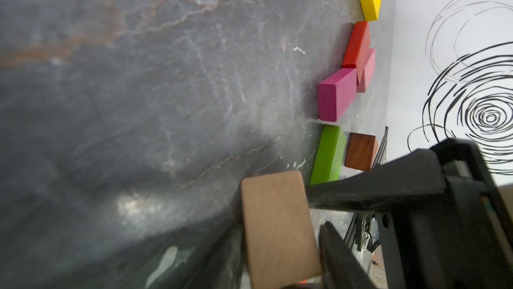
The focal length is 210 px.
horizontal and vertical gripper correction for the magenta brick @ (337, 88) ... Right by 0.044 m, up by 0.034 m
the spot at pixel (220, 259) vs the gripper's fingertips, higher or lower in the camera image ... Lower
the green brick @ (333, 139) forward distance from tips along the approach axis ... 0.079 m
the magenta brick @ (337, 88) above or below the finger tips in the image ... Above
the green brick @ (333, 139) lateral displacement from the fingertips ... Right by 0.044 m
